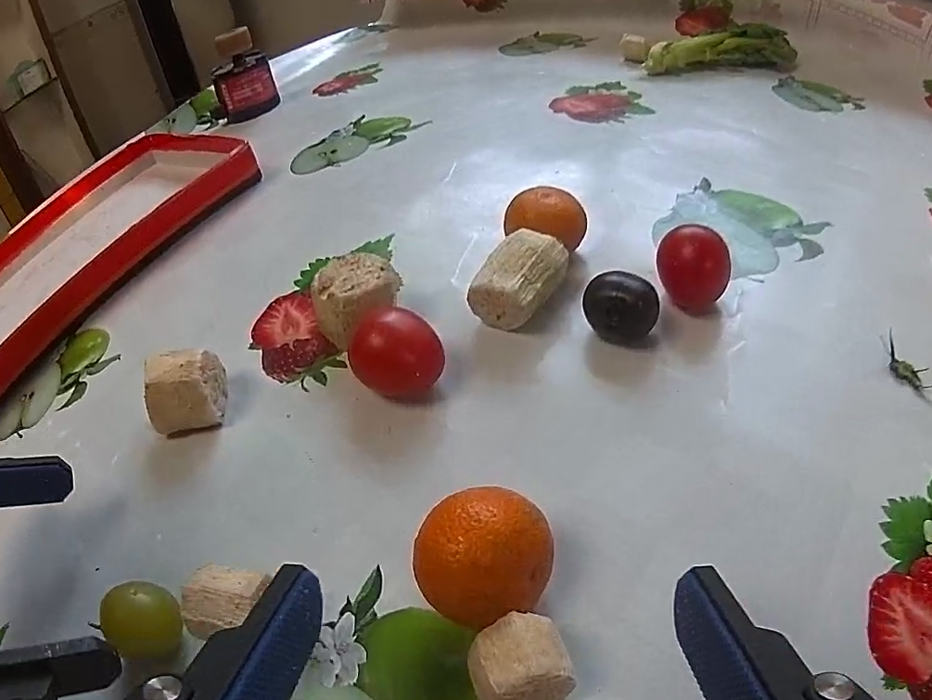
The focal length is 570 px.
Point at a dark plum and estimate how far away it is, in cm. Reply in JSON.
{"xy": [619, 305], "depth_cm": 19.8}
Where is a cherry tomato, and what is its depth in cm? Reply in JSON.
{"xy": [693, 265], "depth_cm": 19.8}
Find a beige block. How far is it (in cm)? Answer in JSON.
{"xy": [519, 663], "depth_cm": 12.2}
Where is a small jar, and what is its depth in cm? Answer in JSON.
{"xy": [243, 89], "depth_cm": 43.0}
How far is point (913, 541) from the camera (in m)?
0.143
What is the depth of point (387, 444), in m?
0.193
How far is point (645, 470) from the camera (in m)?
0.175
